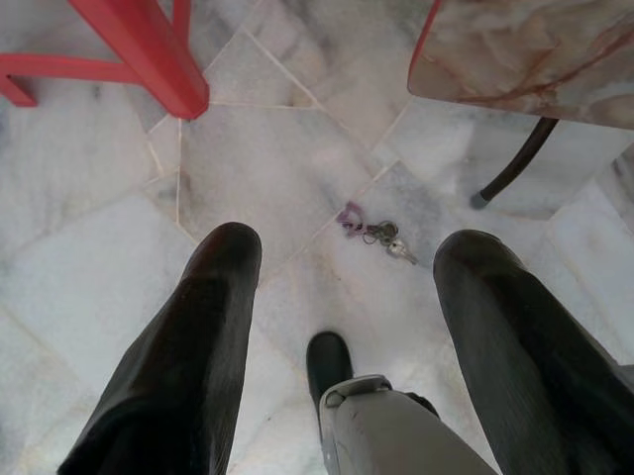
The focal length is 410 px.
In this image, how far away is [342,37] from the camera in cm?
70.6

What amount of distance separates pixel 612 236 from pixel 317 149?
20.65 inches

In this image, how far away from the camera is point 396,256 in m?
0.669

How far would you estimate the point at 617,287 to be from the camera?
0.672 meters

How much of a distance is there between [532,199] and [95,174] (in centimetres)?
74.4

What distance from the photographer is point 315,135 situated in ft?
2.257

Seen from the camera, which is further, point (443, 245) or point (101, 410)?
point (443, 245)

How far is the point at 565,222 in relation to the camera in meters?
0.681

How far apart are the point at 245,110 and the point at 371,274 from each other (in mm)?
354

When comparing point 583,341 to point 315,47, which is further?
point 315,47

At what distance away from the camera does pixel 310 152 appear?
2.247 feet

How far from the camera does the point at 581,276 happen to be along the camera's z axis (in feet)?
2.209

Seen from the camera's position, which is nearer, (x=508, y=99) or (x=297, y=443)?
(x=508, y=99)

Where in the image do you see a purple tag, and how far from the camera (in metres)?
(350, 219), 0.674 metres

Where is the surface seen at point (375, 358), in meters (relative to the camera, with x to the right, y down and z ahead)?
(0.094, 0.199, 0.654)

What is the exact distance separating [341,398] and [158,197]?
0.481 metres

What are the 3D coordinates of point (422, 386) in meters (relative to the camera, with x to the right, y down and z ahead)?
(0.170, 0.244, 0.651)

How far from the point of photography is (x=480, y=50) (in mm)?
349
